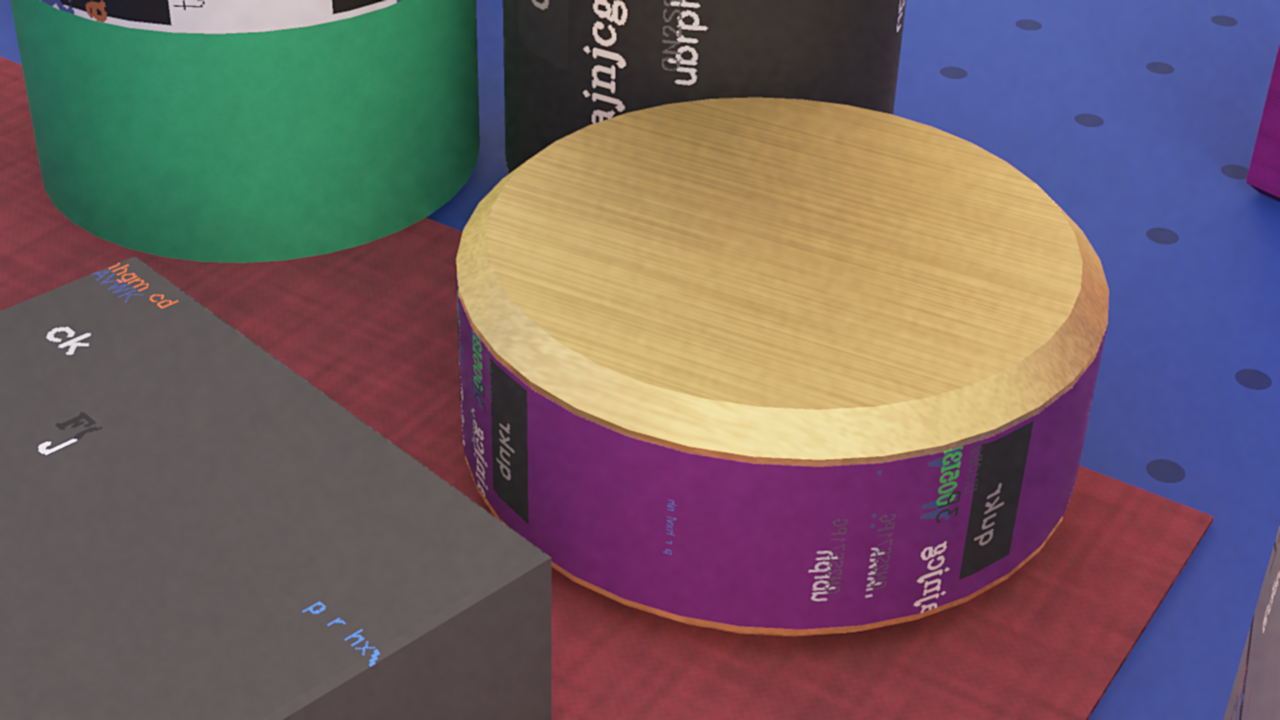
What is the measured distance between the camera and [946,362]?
22.1 cm

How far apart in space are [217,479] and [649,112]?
91 mm

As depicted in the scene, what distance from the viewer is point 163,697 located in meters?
0.184

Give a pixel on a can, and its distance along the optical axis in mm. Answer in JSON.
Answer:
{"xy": [777, 363], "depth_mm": 220}

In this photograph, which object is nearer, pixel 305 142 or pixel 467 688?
pixel 467 688

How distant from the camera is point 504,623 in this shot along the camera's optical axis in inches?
8.00

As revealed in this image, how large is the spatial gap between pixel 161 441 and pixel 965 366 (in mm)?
94

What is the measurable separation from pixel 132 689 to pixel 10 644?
0.59 inches

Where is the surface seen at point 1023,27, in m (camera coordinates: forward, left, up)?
(0.383, -0.078, 0.068)

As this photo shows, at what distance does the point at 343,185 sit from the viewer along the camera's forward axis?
0.298 meters

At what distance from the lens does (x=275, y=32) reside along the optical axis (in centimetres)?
27.9

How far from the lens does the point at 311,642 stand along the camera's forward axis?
19.1 centimetres

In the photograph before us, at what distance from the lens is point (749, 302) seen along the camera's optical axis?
0.230 m

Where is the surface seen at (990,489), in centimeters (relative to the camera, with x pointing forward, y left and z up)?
(22.3, -4.2, -1.5)

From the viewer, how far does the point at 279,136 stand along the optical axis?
28.8 centimetres

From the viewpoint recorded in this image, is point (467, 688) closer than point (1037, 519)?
Yes

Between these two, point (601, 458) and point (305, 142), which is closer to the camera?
point (601, 458)

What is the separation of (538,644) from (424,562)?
0.017 meters
